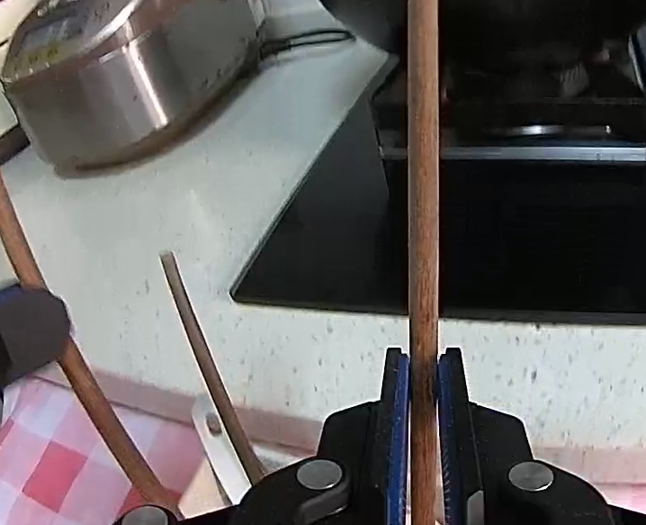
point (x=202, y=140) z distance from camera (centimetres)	58
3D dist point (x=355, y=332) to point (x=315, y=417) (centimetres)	6
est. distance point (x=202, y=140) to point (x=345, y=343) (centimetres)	35
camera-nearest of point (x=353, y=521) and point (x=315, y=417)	point (x=353, y=521)
